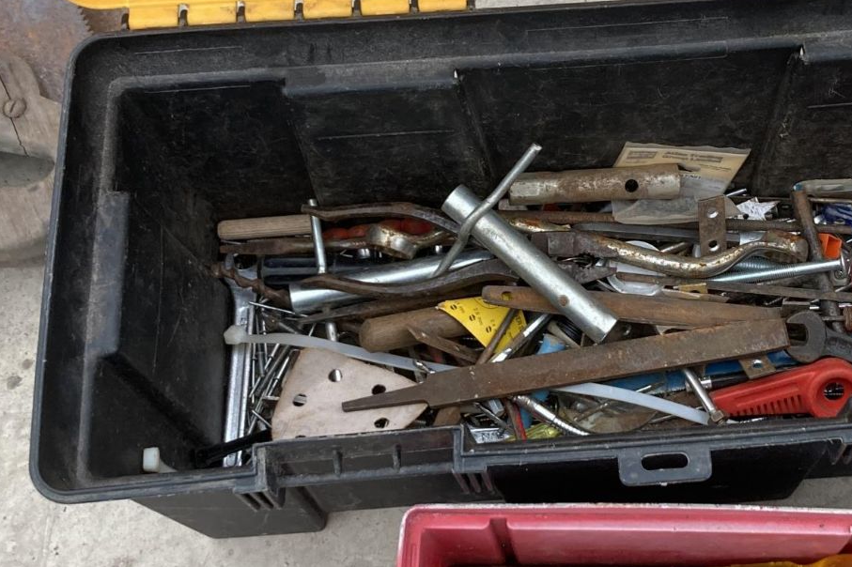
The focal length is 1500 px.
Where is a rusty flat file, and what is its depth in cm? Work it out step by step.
Position in the image: (584, 367)
Opposite edges: (342, 406), (782, 334)
Size in pixels = sqrt((782 - 342)^2 + (406 - 334)^2) = 446 px
Actual size ≈ 18.2 cm
Depth = focal length * actual size / size in pixels = 1500 * 18.2 / 446 = 61.2 cm
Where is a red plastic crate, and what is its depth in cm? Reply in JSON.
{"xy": [721, 538], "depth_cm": 57.9}
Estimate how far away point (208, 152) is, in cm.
64.6
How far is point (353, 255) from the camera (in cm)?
68.6
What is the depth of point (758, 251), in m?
0.669
